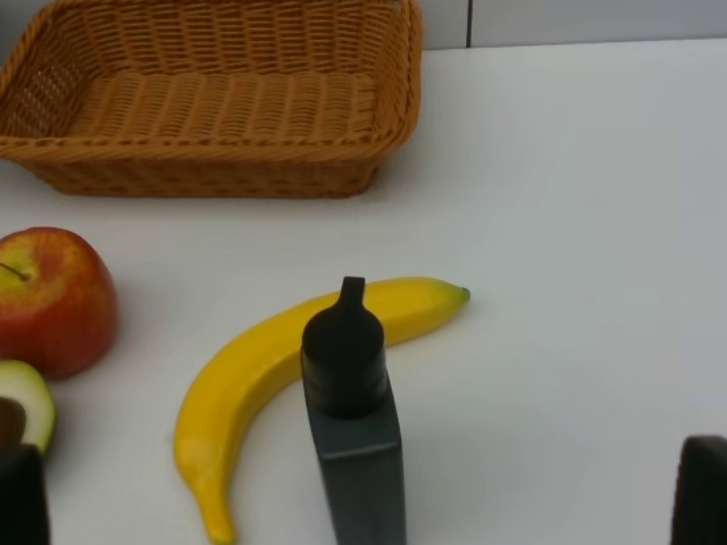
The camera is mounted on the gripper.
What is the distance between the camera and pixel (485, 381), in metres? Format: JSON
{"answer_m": 0.458}
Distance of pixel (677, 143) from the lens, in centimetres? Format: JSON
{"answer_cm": 59.5}
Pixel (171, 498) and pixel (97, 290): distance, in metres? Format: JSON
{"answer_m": 0.121}
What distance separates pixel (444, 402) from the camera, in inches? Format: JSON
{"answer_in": 17.6}
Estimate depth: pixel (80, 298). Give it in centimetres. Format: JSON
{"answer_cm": 43.4}
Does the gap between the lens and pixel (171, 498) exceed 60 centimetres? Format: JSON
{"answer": false}
